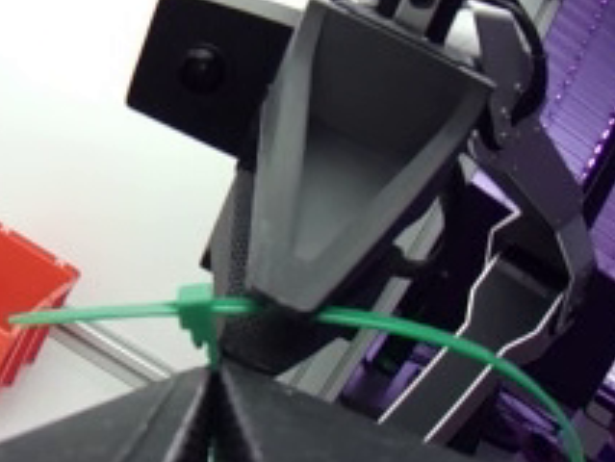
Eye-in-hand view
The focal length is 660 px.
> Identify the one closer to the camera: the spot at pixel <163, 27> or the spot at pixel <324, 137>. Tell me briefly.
Should be the spot at pixel <324, 137>.
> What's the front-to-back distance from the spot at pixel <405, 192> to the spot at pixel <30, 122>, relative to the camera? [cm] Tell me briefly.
About 68.8cm further away.
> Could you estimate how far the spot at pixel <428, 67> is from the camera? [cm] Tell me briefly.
Depth: 14.9cm.
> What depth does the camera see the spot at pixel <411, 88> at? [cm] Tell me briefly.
Looks like 14.9cm.
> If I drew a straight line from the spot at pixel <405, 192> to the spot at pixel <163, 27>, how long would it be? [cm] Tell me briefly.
Roughly 10.4cm.
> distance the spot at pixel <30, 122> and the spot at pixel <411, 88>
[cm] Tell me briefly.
It comes to 78.4cm.
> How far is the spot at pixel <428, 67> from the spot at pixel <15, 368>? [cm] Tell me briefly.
Straight line: 61.8cm.
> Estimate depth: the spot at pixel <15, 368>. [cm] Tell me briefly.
I'd say 63.4cm.
